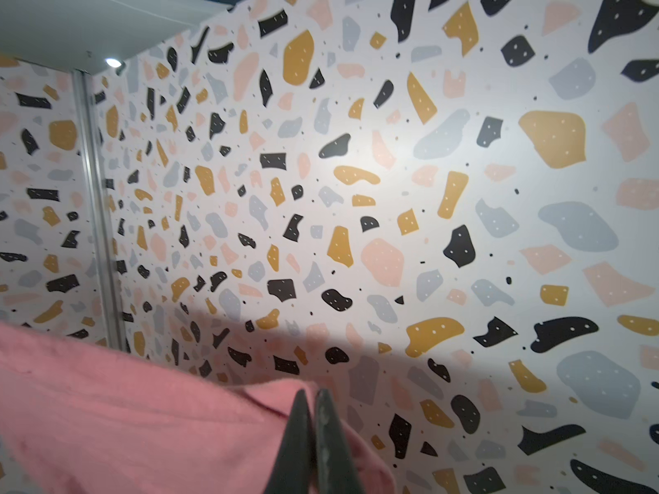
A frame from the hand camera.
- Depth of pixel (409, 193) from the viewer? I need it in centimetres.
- 33.6 cm
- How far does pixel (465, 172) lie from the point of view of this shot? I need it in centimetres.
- 30.7 cm
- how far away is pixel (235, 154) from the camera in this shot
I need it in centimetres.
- 44.8 cm
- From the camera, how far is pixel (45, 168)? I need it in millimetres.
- 566 mm
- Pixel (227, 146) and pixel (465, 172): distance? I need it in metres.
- 0.358 m
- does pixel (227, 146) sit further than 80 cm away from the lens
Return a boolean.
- false
